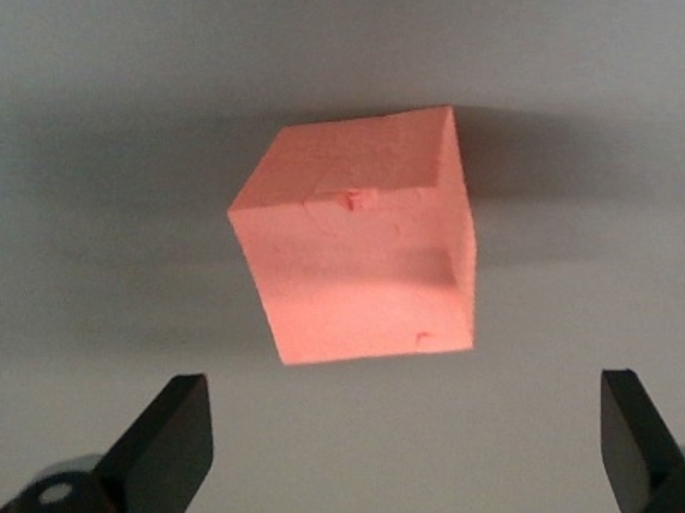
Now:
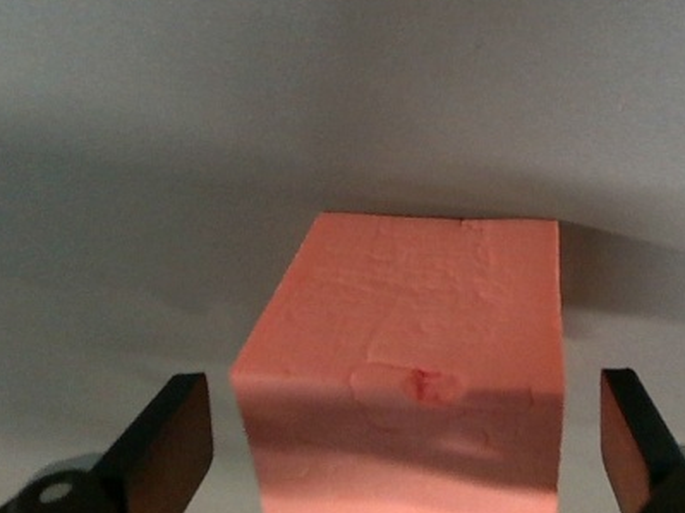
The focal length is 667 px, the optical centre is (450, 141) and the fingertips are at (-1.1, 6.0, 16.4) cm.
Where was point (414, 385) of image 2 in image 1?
[346, 201]
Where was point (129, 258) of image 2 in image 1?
[150, 186]
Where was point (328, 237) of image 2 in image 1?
[288, 139]
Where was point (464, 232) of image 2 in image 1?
[384, 121]
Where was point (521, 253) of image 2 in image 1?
[421, 125]
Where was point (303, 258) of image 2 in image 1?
[271, 152]
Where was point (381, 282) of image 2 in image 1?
[325, 155]
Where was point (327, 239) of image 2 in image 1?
[287, 140]
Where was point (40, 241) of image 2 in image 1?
[85, 183]
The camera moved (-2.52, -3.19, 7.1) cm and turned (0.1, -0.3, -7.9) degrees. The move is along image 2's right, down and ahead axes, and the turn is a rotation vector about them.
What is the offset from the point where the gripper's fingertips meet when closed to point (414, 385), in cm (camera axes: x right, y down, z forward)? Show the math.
In image 1: (346, 201)
Lens distortion: small
Corrected for the turn = (346, 201) rotated by (-0.1, 0.3, 7.9) degrees = (342, 188)
Shift in y = 188 - 385 = -197 px
Pixels from centre = 188 - 141 = 47 px
Depth = (focal length · move down - pixels from centre · move ahead) / shift = (667 · (-3.19) - 47 · 7.1) / (-197) = (-2127.73 - 333.7) / (-197) = -2461.43 / (-197) = 12.5 cm
Right of the camera = (x - centre x) · depth / focal length = (414 - 450) · 12.5 / 667 = -0.7 cm
Down from the camera = (y - centre y) · depth / focal length = (385 - 141) · 12.5 / 667 = 4.6 cm
Offset = (right, down, depth) - fingertips = (-0.7, 4.6, 12.5) - (-1.1, 6.0, 16.4) = (0.4, -1.4, -3.9) cm
If I closed now, would that point be between the fingertips? no
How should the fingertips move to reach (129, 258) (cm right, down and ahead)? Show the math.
In image 1: (150, 186)
Lens distortion: small
Corrected for the turn = (150, 186) rotated by (-0.1, 0.3, 7.9) degrees = (151, 146)
Shift in y = 146 - 258 = -112 px
Pixels from centre = 146 - 141 = 5 px
Depth = (focal length · move down - pixels from centre · move ahead) / shift = (667 · (-3.19) - 5 · 7.1) / (-112) = (-2127.73 - 35.5) / (-112) = -2163.23 / (-112) = 19.3 cm
Right of the camera = (x - centre x) · depth / focal length = (129 - 450) · 19.3 / 667 = -9.3 cm
Down from the camera = (y - centre y) · depth / focal length = (258 - 141) · 19.3 / 667 = 3.4 cm
Offset = (right, down, depth) - fingertips = (-9.3, 3.4, 19.3) - (-1.1, 6.0, 16.4) = (-8.2, -2.6, 2.9) cm
If I closed now, would that point be between the fingertips? no
